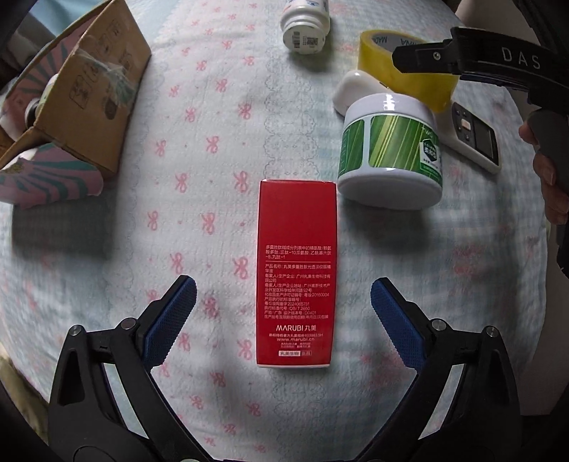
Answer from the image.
(1) Can you work out the 3D position of the yellow tape roll relative to the camera? Please use x right, y down, z forward and give the numbers in mm.
Solution: (112, -99, 118)
